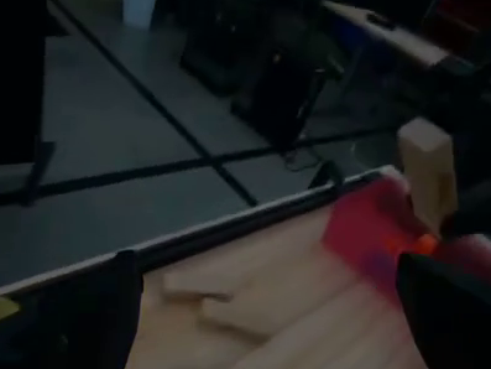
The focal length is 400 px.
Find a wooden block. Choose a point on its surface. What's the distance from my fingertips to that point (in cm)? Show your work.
Where the fingertips would meet: pixel (276, 273), depth: about 11.0 cm
Wooden block: pixel (424, 141), depth: about 19.1 cm
Forward = object depth - fingertip depth = 19.1 - 11.0 = 8.1 cm
Right of the fingertips: about 7.9 cm
Down from the fingertips: about -4.8 cm
Straight-line distance = sqrt(forward^2 + right^2 + down^2) = sqrt(8.1^2 + 7.9^2 + (-4.8)^2) = 12.3 cm
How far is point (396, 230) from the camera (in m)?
0.67
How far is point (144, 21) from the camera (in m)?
3.42
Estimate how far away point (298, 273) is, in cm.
51.8
